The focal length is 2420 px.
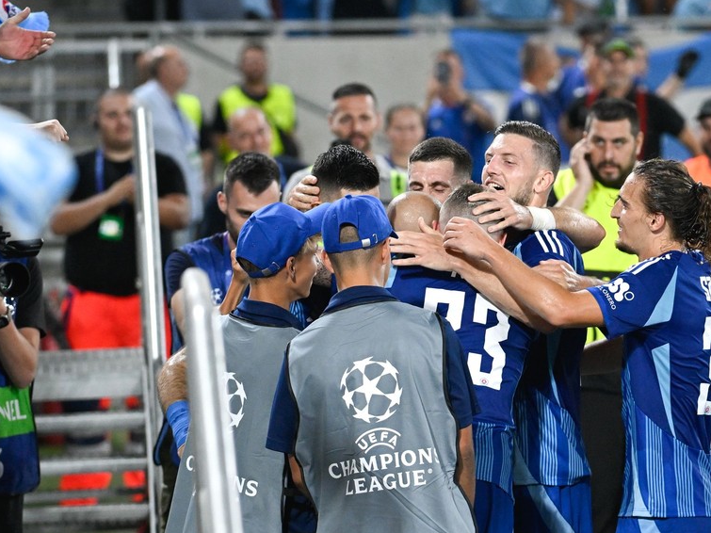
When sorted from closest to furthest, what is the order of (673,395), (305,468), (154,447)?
1. (305,468)
2. (673,395)
3. (154,447)

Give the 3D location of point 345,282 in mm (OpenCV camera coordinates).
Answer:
(-32, 52, 7578)

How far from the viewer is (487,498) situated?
8719 mm

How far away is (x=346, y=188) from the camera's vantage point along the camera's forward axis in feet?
32.3

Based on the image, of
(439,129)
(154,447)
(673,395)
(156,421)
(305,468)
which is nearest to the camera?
(305,468)

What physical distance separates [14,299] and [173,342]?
1.53m

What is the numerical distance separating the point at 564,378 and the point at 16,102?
14.2 metres

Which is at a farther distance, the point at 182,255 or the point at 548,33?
the point at 548,33

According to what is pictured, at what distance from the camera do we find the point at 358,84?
48.5 feet

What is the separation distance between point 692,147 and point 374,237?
10785mm

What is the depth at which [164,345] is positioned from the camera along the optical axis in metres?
12.5

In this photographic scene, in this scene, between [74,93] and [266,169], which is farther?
[74,93]

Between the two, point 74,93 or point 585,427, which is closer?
point 585,427

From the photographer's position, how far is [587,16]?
26.2 meters

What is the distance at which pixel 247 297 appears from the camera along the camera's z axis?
798 cm

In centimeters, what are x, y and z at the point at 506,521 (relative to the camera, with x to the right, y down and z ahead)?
(54, 92, 873)

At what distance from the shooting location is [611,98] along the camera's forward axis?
13.5m

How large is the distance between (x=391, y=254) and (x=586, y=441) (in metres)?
2.95

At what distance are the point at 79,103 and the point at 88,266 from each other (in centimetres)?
796

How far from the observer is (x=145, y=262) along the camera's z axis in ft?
41.6

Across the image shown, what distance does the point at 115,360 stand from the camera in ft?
44.3

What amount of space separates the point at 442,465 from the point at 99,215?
28.4 ft

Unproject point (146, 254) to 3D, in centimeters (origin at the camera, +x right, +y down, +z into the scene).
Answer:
(-109, -6, 1265)
